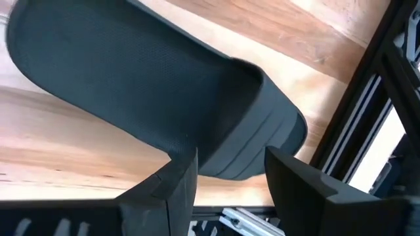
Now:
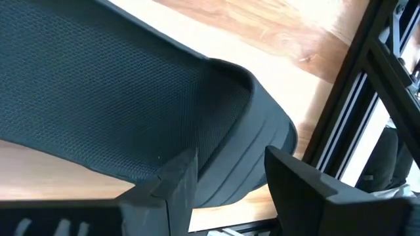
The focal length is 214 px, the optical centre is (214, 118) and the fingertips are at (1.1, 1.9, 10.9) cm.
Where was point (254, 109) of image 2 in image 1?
[261, 100]
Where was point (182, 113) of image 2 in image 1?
[206, 100]
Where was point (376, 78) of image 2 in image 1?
[388, 80]
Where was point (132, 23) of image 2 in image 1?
[170, 28]
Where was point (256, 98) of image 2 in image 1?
[264, 92]
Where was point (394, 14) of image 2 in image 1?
[410, 19]
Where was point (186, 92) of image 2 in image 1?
[210, 83]
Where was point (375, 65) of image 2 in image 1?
[388, 67]
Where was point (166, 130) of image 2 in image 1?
[192, 113]
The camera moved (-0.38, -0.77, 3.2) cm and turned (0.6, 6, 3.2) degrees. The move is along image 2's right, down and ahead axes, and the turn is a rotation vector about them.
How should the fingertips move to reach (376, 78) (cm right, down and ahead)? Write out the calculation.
In image 1: (388, 80)
Lens distortion: small
Without the rotation = (388, 80) rotated by (-0.6, -6, -3.2) degrees = (351, 77)
Parallax in x = 351 − 376 = -25 px
Pixels from centre = 351 − 214 = 137 px
Depth = (focal length × move right − pixels from centre × move ahead) ÷ parallax = (214 × (-0.38) − 137 × 3.2) ÷ (-25) = (-81.32 − 438.4) ÷ (-25) = -519.72 ÷ (-25) = 20.8 cm
Right of the camera ≈ 15.9 cm
Down from the camera ≈ -4.0 cm
From the fingertips = (right, down, depth) − fingertips = (15.9, -4.0, 20.8) − (1.1, 1.9, 10.9) = (14.8, -5.9, 9.9) cm
Between the fingers? no
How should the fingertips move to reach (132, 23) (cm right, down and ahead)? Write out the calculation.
In image 1: (170, 28)
Lens distortion: small
Without the rotation = (170, 28) rotated by (-0.6, -6, -3.2) degrees = (141, 31)
Parallax in x = 141 − 132 = 9 px, too small to triangulate
Depth ≈ 11.5 cm
Right of the camera = (x − centre x) × depth ÷ focal length = (132 − 214) × 11.5 ÷ 214 = -4.4 cm
Down from the camera = (y − centre y) × depth ÷ focal length = (23 − 118) × 11.5 ÷ 214 = -5.1 cm
From the fingertips = (right, down, depth) − fingertips = (-4.4, -5.1, 11.5) − (1.1, 1.9, 10.9) = (-5.5, -7.0, 0.6) cm
Between the fingers? no
